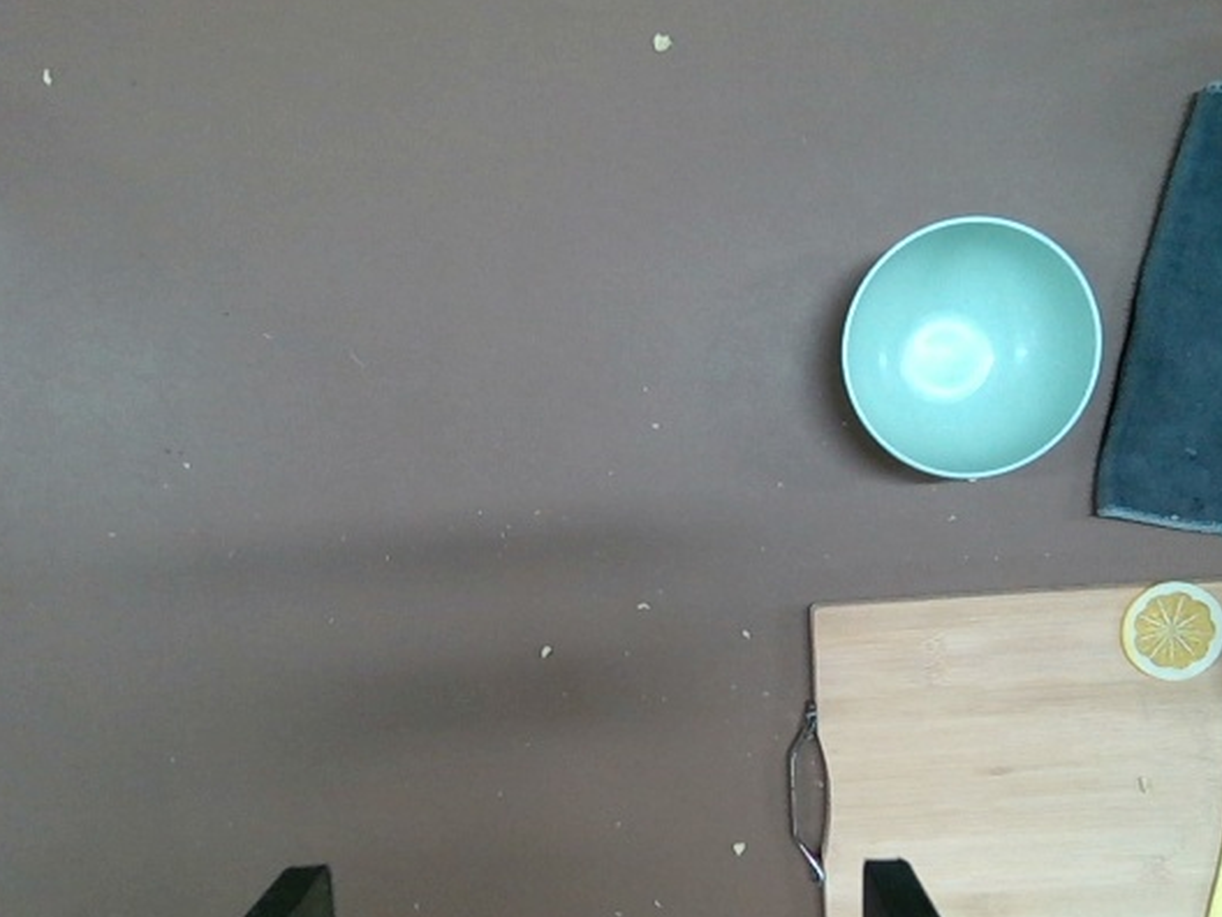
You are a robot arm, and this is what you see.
If I pad the canvas so the cutting board @ (1049, 783) ends up centred, which side needs no padding, right or left?
left
Would rotating the camera to the left push the cutting board @ (1049, 783) further from the centre of view?
yes
